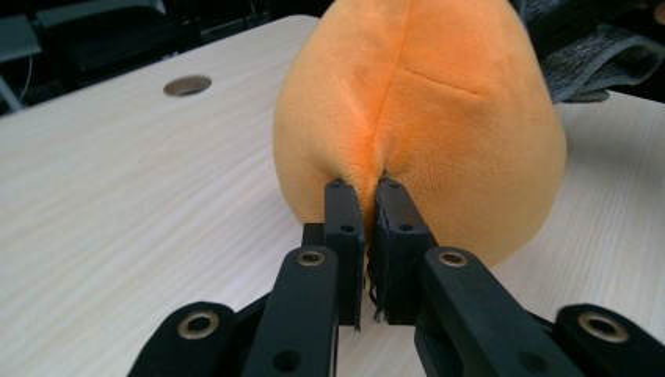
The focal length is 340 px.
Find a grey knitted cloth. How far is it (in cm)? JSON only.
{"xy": [612, 58], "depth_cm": 19.7}
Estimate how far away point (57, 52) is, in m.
1.04
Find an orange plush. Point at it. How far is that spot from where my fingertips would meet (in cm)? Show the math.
Where the fingertips would meet: pixel (361, 211), depth ~ 11.4 cm
Orange plush: pixel (414, 102), depth ~ 12.5 cm
Ahead = object depth - fingertip depth = 12.5 - 11.4 = 1.1 cm
Right of the fingertips ~ 2.1 cm
Down from the fingertips ~ -3.9 cm
Distance = sqrt(ahead**2 + right**2 + down**2) = sqrt(1.1**2 + 2.1**2 + (-3.9)**2) = 4.6 cm
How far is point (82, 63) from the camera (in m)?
0.97
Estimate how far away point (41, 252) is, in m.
0.20
